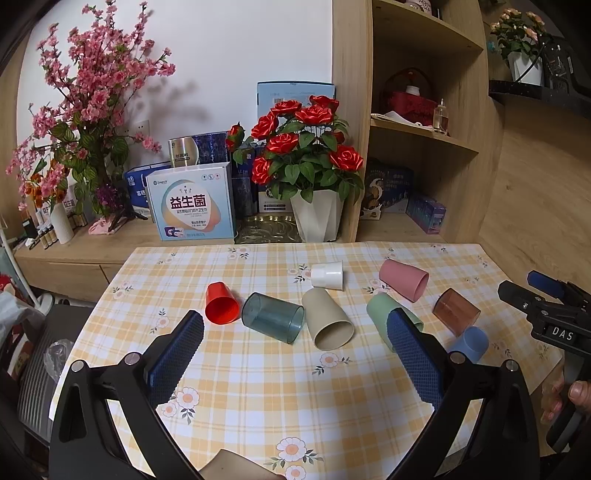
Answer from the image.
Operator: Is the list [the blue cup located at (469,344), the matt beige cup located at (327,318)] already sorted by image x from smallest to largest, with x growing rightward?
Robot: No.
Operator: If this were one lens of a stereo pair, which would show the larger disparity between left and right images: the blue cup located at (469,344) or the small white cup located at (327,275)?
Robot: The blue cup.
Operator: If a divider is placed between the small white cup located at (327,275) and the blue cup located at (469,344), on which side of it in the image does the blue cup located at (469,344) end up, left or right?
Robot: Right.
